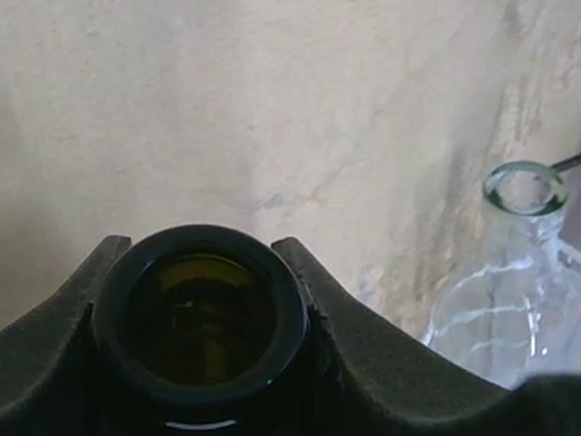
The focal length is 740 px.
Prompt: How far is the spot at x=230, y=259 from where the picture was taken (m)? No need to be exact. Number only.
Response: 0.12

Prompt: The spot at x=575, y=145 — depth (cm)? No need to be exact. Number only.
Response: 40

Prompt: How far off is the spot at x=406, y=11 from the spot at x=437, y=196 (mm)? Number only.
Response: 108

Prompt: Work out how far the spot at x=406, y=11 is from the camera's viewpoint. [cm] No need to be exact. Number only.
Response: 25

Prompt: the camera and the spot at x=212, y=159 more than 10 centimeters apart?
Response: yes

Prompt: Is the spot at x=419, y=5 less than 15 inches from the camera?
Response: yes

